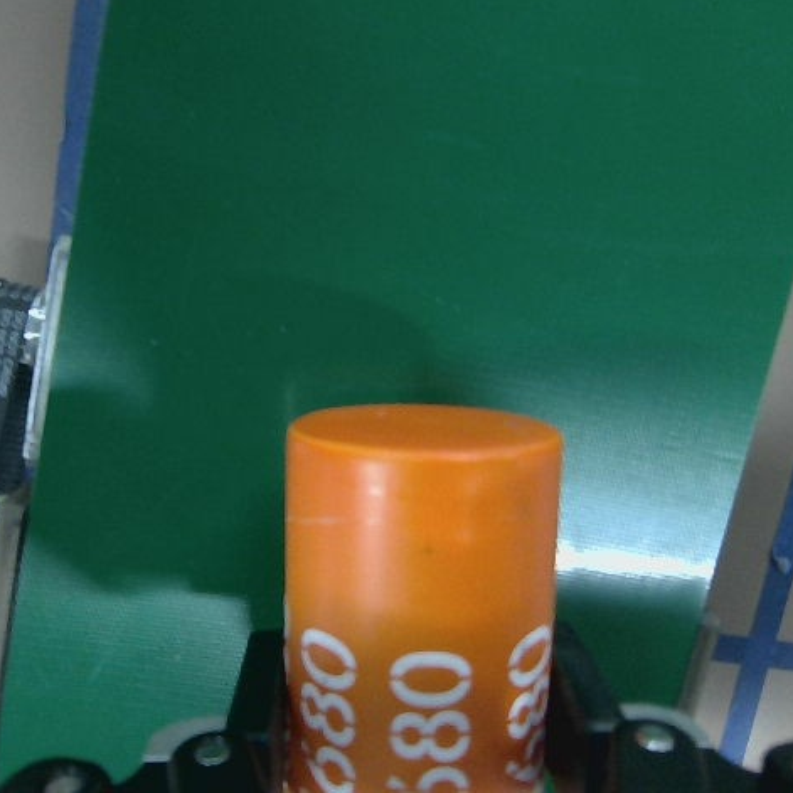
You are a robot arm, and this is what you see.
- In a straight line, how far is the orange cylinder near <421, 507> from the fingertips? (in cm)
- 6.1 cm.
